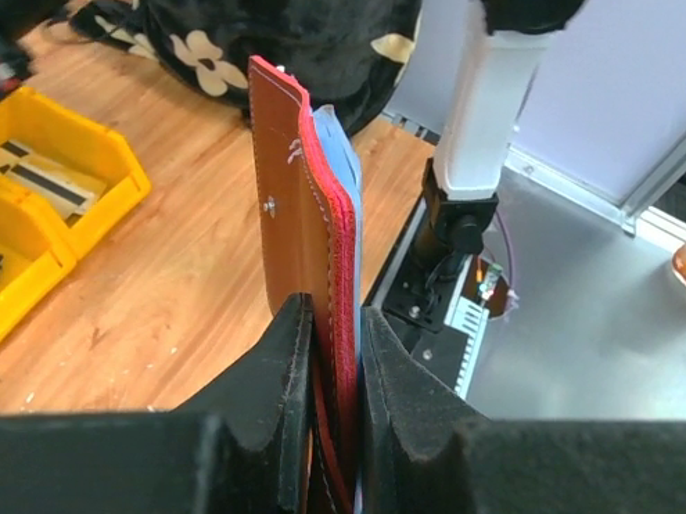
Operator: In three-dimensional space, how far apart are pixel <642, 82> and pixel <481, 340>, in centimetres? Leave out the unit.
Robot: 42.3
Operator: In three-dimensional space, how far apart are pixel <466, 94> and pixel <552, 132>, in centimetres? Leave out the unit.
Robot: 44.5
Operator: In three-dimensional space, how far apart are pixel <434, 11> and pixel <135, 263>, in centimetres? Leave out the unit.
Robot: 54.2
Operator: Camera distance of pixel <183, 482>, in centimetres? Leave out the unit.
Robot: 3.7
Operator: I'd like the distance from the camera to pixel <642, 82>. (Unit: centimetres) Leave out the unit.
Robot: 79.0
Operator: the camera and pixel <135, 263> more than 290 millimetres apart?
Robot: Yes.
